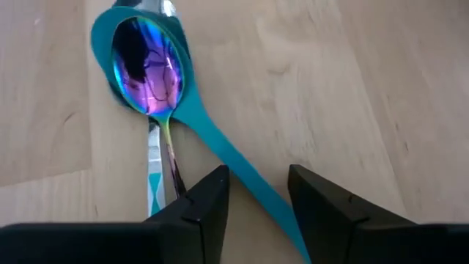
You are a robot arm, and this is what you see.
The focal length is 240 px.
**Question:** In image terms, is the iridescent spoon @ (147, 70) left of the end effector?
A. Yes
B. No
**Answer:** A. Yes

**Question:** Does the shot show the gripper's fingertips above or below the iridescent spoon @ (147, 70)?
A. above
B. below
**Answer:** B. below

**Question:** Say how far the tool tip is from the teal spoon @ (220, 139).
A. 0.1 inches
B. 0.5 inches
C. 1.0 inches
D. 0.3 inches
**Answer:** C. 1.0 inches

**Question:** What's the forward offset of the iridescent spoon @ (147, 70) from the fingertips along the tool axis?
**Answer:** 0.3 inches

